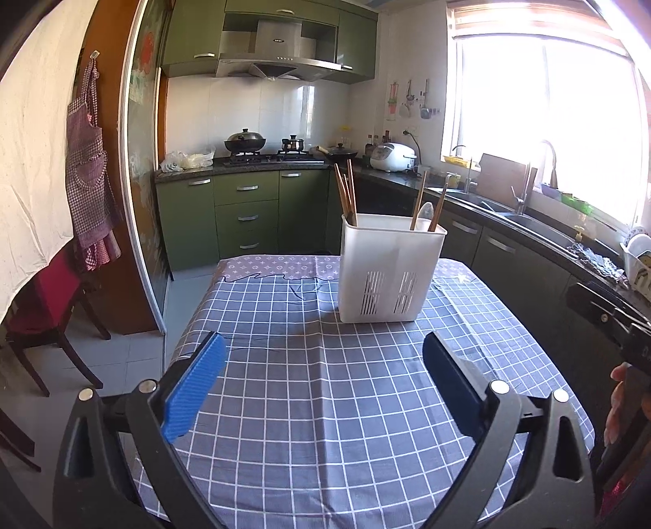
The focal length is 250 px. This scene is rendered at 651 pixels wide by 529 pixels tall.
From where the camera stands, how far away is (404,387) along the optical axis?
0.903 ft

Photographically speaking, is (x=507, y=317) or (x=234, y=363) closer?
(x=234, y=363)

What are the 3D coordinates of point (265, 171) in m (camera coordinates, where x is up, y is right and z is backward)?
(0.659, -0.398, -1.623)

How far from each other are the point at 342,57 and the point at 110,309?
8.070 feet

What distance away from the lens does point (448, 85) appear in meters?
1.245

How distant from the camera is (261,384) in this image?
272 mm

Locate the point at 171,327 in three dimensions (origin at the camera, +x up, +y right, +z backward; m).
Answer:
(-0.361, -0.905, -1.263)

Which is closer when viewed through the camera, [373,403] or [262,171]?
[373,403]

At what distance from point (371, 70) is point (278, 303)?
7.404 feet

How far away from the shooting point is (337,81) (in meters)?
1.966

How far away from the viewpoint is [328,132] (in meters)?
2.192

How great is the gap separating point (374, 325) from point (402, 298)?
61 mm

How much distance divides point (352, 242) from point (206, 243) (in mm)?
1627

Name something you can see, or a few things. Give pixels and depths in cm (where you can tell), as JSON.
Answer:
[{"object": "blue checked tablecloth", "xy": [326, 407], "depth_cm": 24.8}, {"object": "white utensil holder", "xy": [391, 272], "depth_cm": 33.6}, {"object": "red chair", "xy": [45, 300]}]

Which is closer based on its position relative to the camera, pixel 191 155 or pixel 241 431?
pixel 241 431

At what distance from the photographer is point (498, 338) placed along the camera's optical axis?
1.132ft

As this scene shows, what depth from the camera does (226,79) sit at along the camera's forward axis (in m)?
1.559

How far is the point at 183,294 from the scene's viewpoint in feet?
5.089
